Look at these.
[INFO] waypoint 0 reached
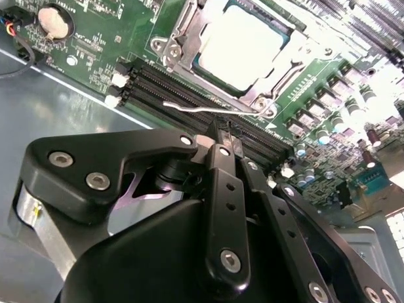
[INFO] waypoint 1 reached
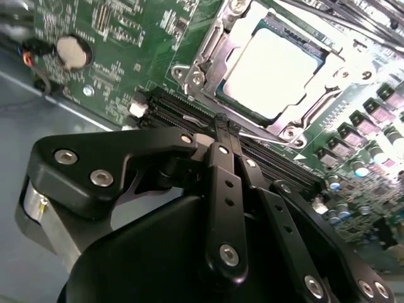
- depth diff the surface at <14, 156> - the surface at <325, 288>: 7.3 cm.
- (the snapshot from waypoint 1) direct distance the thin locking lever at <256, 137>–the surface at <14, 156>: 14.9 cm.
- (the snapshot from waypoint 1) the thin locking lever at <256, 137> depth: 17.5 cm.
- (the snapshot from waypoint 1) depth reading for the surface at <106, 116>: 19.0 cm.
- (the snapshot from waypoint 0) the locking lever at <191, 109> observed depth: 20.0 cm.
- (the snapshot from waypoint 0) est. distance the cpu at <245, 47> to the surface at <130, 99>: 9.7 cm.
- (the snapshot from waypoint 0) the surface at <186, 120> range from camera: 21.2 cm.
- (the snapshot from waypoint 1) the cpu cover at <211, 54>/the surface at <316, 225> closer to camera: The surface at <316, 225>.
